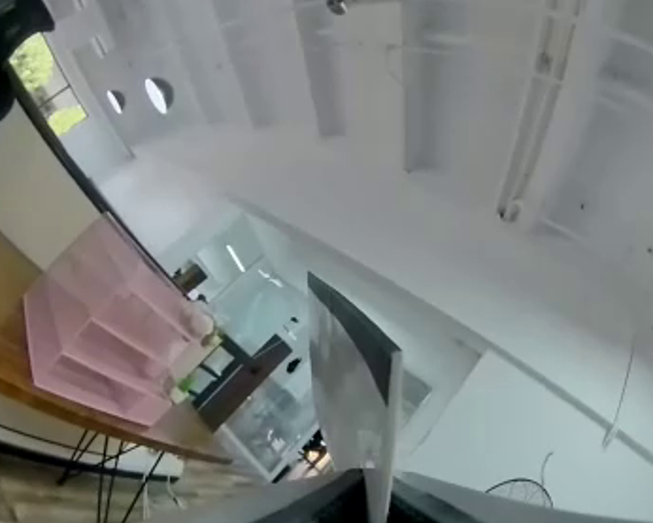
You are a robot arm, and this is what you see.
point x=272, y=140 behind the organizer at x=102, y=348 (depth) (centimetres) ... 390
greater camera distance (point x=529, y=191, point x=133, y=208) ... point x=133, y=208
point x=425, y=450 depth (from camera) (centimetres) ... 141
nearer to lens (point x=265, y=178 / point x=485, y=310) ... point x=485, y=310
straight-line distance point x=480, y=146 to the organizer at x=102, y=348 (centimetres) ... 300
